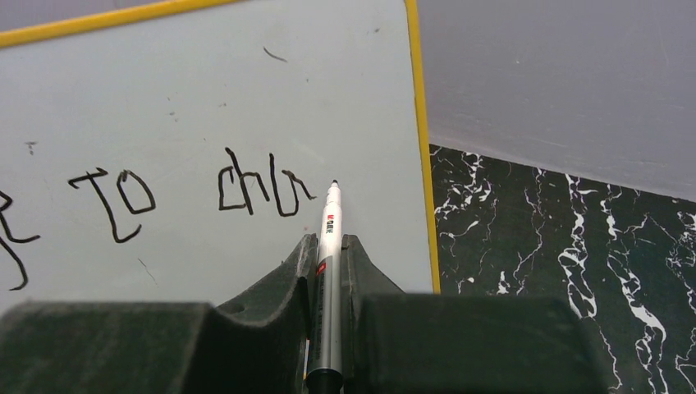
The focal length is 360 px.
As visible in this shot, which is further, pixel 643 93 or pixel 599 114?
pixel 599 114

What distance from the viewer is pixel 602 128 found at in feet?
1.335

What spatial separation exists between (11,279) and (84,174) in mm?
82

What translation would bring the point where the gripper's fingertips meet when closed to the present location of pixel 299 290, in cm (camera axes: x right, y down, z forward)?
(-0.4, 0.5, -6.0)

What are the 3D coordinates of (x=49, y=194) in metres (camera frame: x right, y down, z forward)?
(-0.164, -0.004, 0.193)

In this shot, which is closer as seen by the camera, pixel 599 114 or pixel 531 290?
pixel 531 290

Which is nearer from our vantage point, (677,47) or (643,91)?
(677,47)

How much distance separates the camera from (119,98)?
0.181m

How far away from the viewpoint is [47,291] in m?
0.216

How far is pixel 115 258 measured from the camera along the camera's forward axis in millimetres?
218

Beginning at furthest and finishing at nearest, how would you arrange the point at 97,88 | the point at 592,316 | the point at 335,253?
the point at 592,316 > the point at 97,88 > the point at 335,253

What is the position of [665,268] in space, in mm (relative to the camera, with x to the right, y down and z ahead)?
(320, 68, 356)

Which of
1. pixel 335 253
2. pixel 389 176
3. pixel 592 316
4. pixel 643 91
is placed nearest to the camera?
pixel 335 253

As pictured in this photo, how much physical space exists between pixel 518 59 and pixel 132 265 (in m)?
0.423

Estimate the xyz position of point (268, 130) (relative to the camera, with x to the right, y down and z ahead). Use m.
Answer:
(-0.047, -0.041, 0.207)

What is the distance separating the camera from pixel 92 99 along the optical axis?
178 mm

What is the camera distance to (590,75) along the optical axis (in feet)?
1.240

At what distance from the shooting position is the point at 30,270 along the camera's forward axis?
0.208 meters

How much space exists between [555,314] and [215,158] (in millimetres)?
202

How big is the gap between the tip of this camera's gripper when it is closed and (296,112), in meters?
0.092

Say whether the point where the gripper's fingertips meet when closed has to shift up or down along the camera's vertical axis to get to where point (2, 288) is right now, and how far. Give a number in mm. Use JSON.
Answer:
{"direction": "down", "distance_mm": 34}

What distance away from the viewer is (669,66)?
13.53 inches

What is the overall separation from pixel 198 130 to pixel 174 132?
0.013 metres

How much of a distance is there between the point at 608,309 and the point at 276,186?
1.084 feet

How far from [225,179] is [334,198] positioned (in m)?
0.071

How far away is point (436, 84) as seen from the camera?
463mm

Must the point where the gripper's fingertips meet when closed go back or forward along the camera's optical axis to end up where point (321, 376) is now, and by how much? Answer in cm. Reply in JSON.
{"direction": "back", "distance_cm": 6.6}
